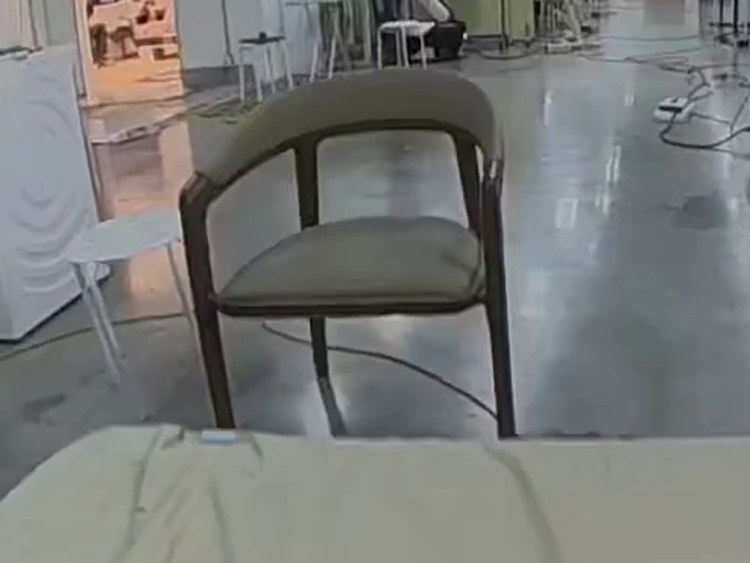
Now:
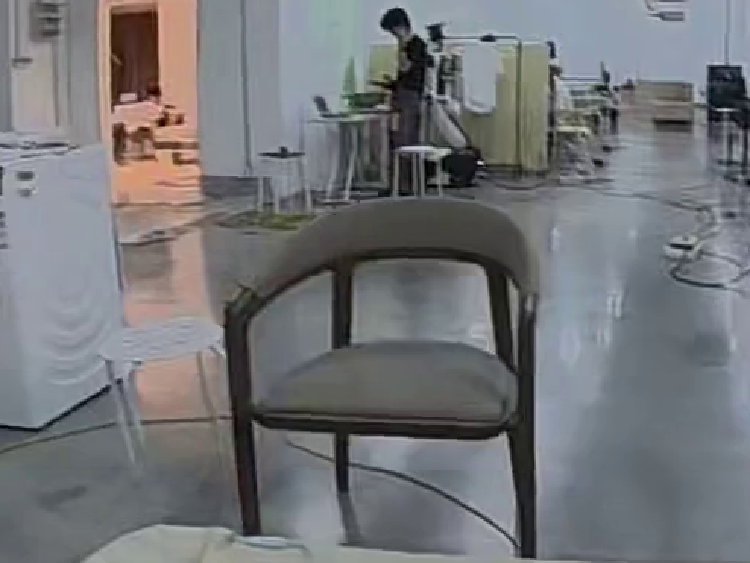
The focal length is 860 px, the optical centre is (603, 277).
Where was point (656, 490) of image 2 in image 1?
[646, 360]
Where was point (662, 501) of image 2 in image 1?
[652, 371]
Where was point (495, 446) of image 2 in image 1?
[473, 321]
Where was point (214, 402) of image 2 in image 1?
[184, 295]
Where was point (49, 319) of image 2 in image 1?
[21, 227]
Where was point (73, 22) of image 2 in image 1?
out of view
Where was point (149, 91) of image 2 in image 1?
out of view
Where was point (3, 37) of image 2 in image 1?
out of view
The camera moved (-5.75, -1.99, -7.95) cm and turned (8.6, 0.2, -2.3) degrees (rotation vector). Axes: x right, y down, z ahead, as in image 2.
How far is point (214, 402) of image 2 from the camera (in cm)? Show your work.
Match in image 1: (184, 295)
Lens distortion: too large to triangulate
Depth ≈ 265.2 cm
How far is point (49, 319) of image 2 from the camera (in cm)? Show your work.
Match in image 1: (21, 227)
Lens distortion: too large to triangulate
Depth ≈ 232.8 cm
